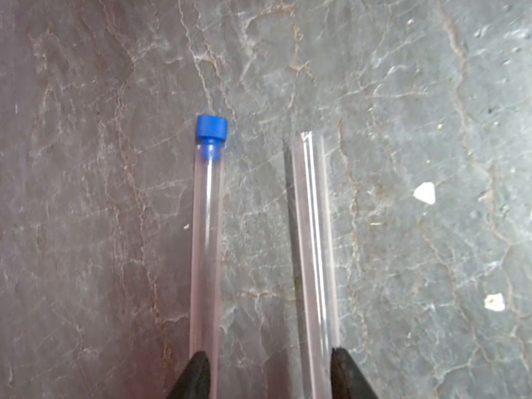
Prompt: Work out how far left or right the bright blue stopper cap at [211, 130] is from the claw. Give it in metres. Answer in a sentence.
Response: To line the gripper up with the bright blue stopper cap at [211, 130], it needs to move 0.030 metres left.

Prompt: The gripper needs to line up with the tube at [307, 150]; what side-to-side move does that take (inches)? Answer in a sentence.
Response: The TCP must translate sideways to align with the tube at [307, 150], by 0.7 inches right.

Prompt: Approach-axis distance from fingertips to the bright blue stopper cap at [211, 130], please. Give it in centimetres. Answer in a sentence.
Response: Measured along the approach axis, the fingertips are short of the bright blue stopper cap at [211, 130] by 8.7 centimetres.

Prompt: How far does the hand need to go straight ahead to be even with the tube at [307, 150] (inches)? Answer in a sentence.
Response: The approach-axis offset between the TCP and the tube at [307, 150] is 3.2 inches.

